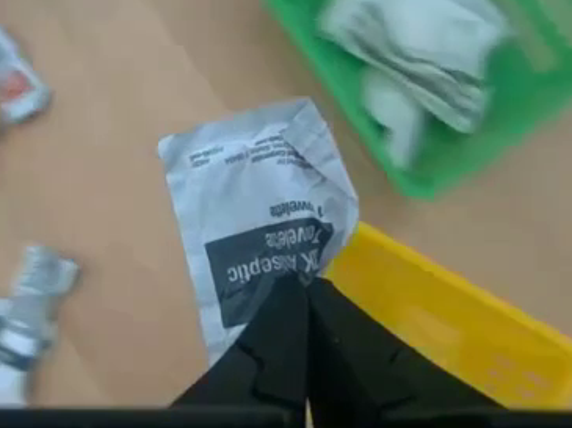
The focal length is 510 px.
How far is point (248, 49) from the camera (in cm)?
27.0
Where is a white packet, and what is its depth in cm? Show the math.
Location: (256, 162)
Opposite edges: (185, 247), (357, 206)
Size in the image = √((357 − 185)² + (247 − 206)²) = 177 px
Real size ≈ 3.9 cm
Depth = focal length × real size ÷ size in the image = 510 × 3.9 ÷ 177 = 11.2 cm
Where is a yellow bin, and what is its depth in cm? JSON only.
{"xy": [469, 331], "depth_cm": 24.4}
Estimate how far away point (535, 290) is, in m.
0.256
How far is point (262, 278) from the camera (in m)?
0.108
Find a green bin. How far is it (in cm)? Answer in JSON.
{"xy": [569, 47], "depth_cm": 23.2}
